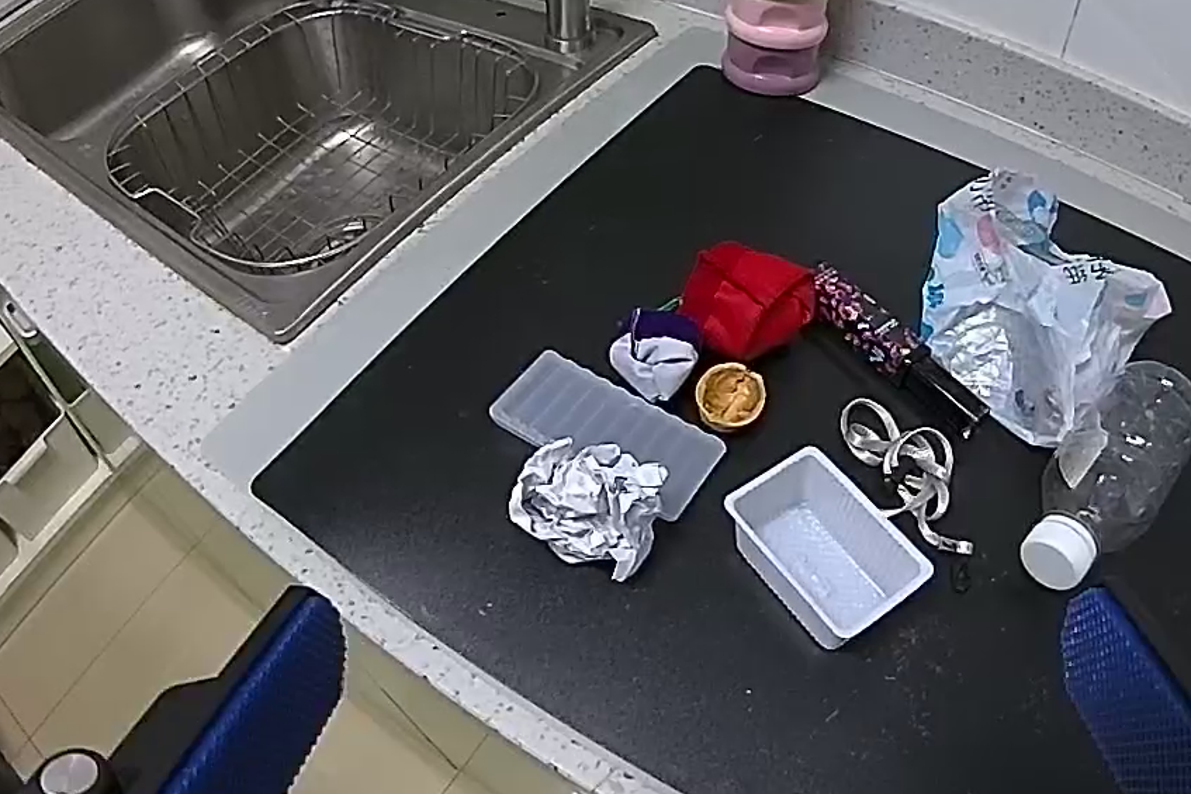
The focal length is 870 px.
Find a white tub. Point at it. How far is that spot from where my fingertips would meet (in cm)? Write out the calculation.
Where the fingertips would meet: at (694, 576), depth ≈ 13.1 cm
White tub: at (830, 545), depth ≈ 38.7 cm
Ahead = object depth - fingertip depth = 38.7 - 13.1 = 25.6 cm
Right of the fingertips ≈ 6.2 cm
Down from the fingertips ≈ 5.5 cm
Distance = √(ahead² + right² + down²) = √(25.6² + 6.2² + 5.5²) = 26.9 cm
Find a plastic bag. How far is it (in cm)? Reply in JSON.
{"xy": [1028, 307], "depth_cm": 41.6}
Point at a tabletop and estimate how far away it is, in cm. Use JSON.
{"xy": [107, 271], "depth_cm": 48.5}
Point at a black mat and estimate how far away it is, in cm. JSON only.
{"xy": [698, 706], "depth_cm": 33.8}
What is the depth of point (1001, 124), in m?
0.617
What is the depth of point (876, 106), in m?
0.623
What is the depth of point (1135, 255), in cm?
53.1
